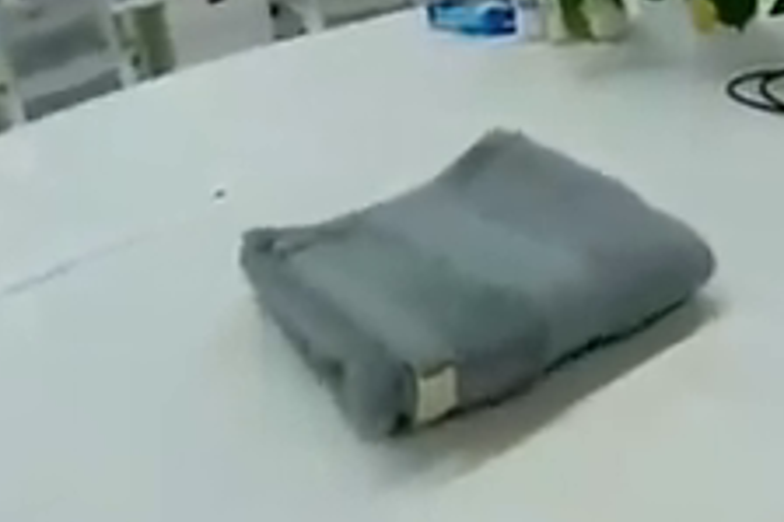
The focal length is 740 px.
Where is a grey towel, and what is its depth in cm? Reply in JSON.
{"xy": [432, 303], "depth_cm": 32.2}
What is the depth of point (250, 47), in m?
2.684
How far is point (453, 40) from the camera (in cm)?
97.9
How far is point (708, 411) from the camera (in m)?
0.302
